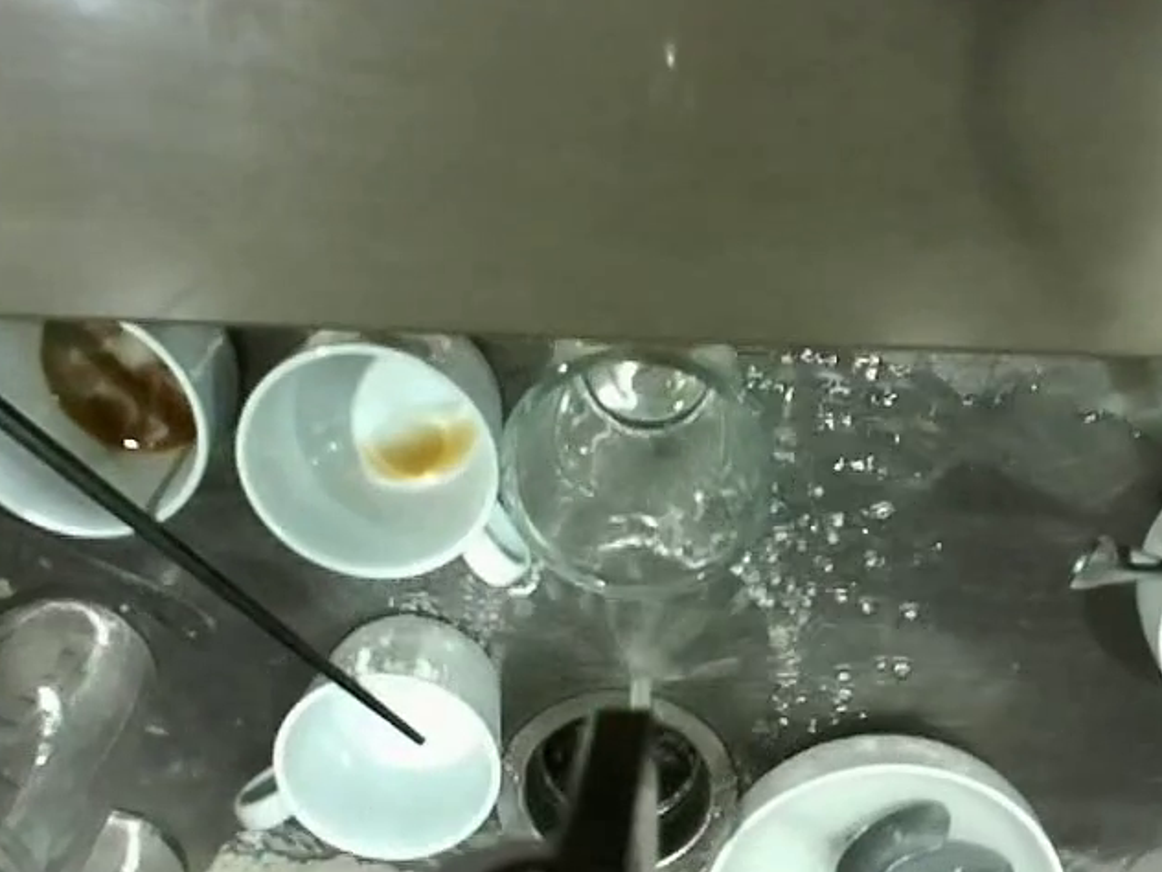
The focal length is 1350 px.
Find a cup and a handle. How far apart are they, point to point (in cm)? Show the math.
Cup: at (387, 797), depth ≈ 56.4 cm
Handle: at (263, 810), depth ≈ 59.8 cm
Gap across the image ≈ 6.5 cm
Depth gap = 59.8 − 56.4 = 3.4 cm
Straight-line distance = √(gap across the image² + depth gap²) = √(6.5² + 3.4²) = 7.3 cm
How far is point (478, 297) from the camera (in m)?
0.336
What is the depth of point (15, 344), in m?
0.483
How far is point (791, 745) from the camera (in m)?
0.636
